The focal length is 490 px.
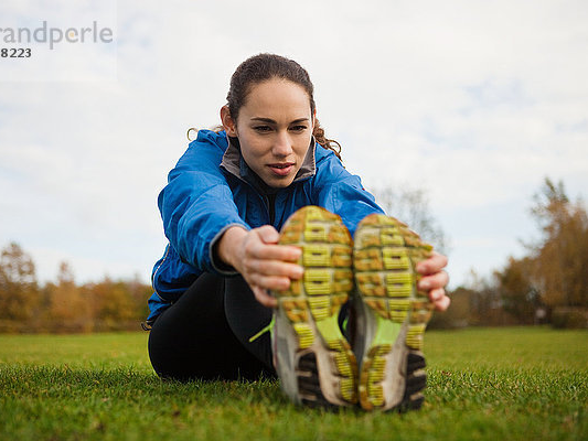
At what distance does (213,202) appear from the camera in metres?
2.12

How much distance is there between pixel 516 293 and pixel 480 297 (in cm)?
443

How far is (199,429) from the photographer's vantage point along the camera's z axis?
1545 millimetres

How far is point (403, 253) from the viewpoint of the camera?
178 centimetres

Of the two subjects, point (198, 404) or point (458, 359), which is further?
point (458, 359)

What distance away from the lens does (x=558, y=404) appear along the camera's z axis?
2.11 metres

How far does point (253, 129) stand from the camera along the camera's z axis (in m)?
2.55

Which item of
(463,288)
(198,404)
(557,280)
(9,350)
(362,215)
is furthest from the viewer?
(463,288)

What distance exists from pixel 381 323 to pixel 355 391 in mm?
279

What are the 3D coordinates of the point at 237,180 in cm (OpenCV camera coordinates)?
(-32, -23, 277)

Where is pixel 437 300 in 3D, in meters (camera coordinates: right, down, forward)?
(0.52, 0.29, 1.80)

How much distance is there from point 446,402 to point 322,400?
641 mm

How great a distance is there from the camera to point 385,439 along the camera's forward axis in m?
1.46

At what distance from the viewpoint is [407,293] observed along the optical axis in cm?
176

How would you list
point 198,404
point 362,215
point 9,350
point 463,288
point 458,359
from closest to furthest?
point 198,404
point 362,215
point 458,359
point 9,350
point 463,288

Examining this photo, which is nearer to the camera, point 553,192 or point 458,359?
point 458,359

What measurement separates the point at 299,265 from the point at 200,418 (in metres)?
0.64

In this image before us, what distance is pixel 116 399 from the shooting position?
7.04 ft

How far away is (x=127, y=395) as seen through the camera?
7.41ft

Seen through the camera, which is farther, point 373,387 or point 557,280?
point 557,280

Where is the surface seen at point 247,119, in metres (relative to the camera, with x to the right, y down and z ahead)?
(-0.24, -0.53, 2.57)

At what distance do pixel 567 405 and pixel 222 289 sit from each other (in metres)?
1.63

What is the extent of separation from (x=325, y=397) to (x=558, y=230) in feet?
119
